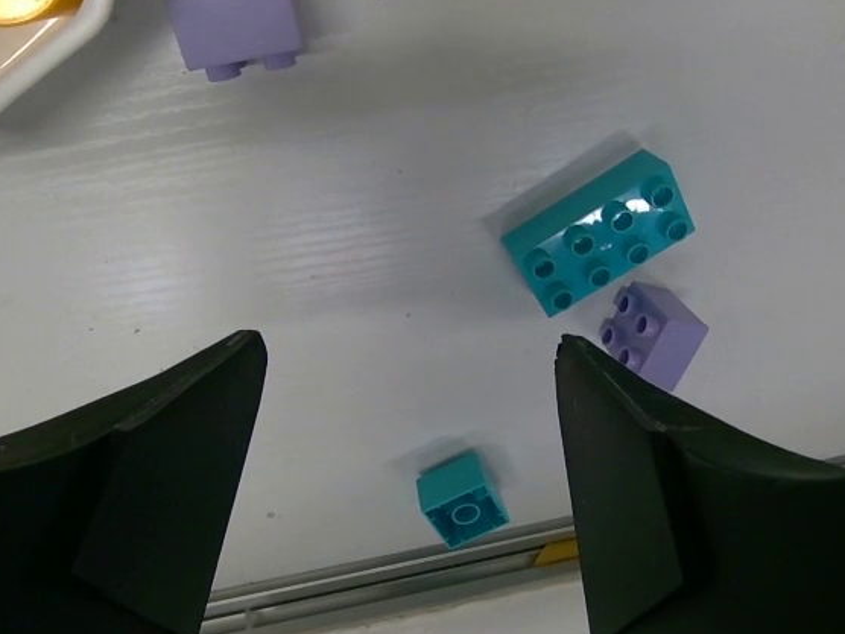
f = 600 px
### Rotate this picture by 180°. Which side is the lavender brick at pixel [652, 332] on relative to the small teal brick at pixel [464, 497], right or left?
left

### If objects were handed over in order from the top of the image to the bottom, which of the long teal brick at pixel [602, 233] or the lavender brick at pixel [652, 332] would be handed over last?
the lavender brick

### To slide the small teal brick at pixel [464, 497] toward the long teal brick at pixel [602, 233], which way should I push it, right or left, from the camera's view?
right

### Suppose the image is mirrored top-to-bottom; is the long teal brick at pixel [602, 233] then positioned lower in it than the lavender brick at pixel [652, 332]?
yes

